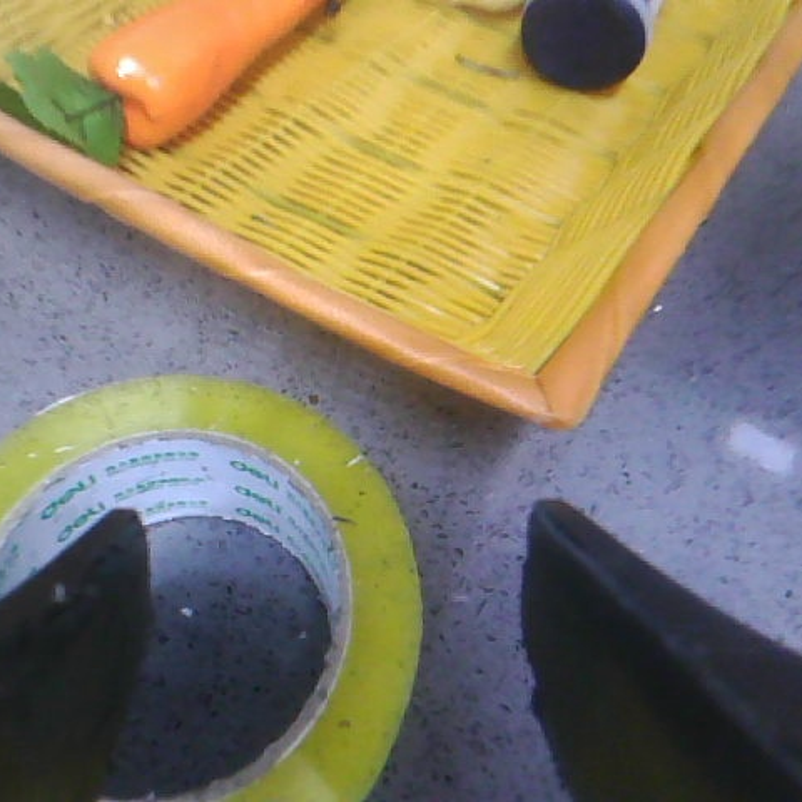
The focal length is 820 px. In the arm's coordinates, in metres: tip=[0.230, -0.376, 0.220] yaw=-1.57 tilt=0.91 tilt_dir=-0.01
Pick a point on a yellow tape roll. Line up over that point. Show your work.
Yellow tape roll: at (171, 446)
Spot straight below the gripper: (316, 676)
Error right in the picture ~ -0.036 m
Error up in the picture ~ 0.053 m
Picture right, in the arm's axes = (cos(yaw), sin(yaw)) = (cos(-1.57), sin(-1.57)) = (0.001, -1.000)
Picture up, in the arm's axes = (-sin(yaw), cos(yaw)) = (1.000, 0.001)
Move = error right * picture right + error up * picture up = -0.036 * (0.001, -1.000) + 0.053 * (1.000, 0.001) = (0.053, 0.036) m
Goal = tip + move = (0.230, -0.376) + (0.053, 0.036) = (0.283, -0.340) m
Length of the move = sqrt(0.053**2 + 0.036**2) = 0.064 m
Lined up before the move (within 0.02 m)? 0.064 >= 0.02, so no
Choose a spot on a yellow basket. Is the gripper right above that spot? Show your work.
Yellow basket: at (472, 221)
Spot straight below the gripper: (316, 676)
Error right in the picture ~ 0.051 m
Error up in the picture ~ 0.164 m
Picture right, in the arm's axes = (cos(yaw), sin(yaw)) = (cos(-1.57), sin(-1.57)) = (0.001, -1.000)
Picture up, in the arm's axes = (-sin(yaw), cos(yaw)) = (1.000, 0.001)
Move = error right * picture right + error up * picture up = 0.051 * (0.001, -1.000) + 0.164 * (1.000, 0.001) = (0.164, -0.051) m
Goal = tip + move = (0.230, -0.376) + (0.164, -0.051) = (0.394, -0.427) m
Length of the move = sqrt(0.164**2 + (-0.051)**2) = 0.172 m
Lined up (within 0.02 m)? 0.172 >= 0.02, so no
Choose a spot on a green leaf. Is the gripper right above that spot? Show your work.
Green leaf: at (82, 112)
Spot straight below the gripper: (316, 676)
Error right in the picture ~ -0.080 m
Error up in the picture ~ 0.174 m
Picture right, in the arm's axes = (cos(yaw), sin(yaw)) = (cos(-1.57), sin(-1.57)) = (0.001, -1.000)
Picture up, in the arm's axes = (-sin(yaw), cos(yaw)) = (1.000, 0.001)
Move = error right * picture right + error up * picture up = -0.080 * (0.001, -1.000) + 0.174 * (1.000, 0.001) = (0.174, 0.080) m
Goal = tip + move = (0.230, -0.376) + (0.174, 0.080) = (0.404, -0.296) m
Length of the move = sqrt(0.174**2 + 0.080**2) = 0.192 m
Lined up (within 0.02 m)? 0.192 >= 0.02, so no
